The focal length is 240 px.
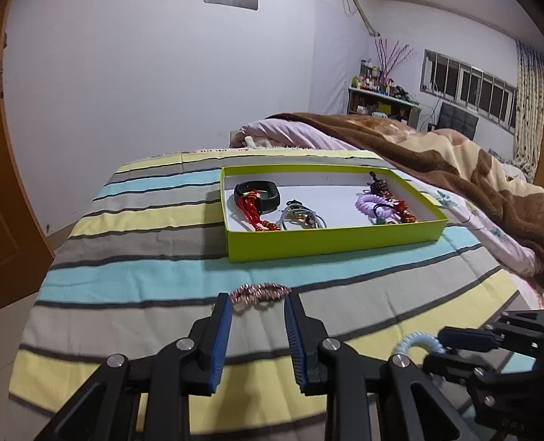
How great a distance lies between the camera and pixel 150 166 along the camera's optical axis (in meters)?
0.39

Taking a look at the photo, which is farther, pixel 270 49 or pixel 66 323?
pixel 270 49

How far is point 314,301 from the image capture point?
0.18 m

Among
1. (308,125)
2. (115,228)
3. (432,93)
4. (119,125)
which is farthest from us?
(432,93)

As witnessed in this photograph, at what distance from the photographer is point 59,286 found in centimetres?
15.1

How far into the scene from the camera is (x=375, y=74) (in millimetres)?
2106

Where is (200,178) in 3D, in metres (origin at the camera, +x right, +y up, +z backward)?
(-0.109, 0.067, -0.348)

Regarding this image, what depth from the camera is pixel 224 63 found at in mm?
1150

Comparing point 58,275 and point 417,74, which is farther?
point 417,74

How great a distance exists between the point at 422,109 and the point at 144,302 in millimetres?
2847

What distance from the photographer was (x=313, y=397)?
0.11 meters

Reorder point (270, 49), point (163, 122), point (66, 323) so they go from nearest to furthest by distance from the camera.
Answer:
1. point (66, 323)
2. point (163, 122)
3. point (270, 49)

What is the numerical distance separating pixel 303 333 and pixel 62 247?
0.28 meters

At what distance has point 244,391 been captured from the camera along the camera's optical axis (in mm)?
114

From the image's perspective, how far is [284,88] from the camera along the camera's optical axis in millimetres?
1557

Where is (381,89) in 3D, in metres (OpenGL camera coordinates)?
(1.238, 1.489, -2.129)

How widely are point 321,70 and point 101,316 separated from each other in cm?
219.8

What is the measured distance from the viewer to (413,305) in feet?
0.57

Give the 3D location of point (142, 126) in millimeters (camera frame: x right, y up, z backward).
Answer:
(-657, 503, -1013)

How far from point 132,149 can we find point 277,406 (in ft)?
4.18

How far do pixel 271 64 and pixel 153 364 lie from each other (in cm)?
173.6

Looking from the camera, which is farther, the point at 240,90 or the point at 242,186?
the point at 240,90

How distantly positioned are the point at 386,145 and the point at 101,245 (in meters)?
0.80
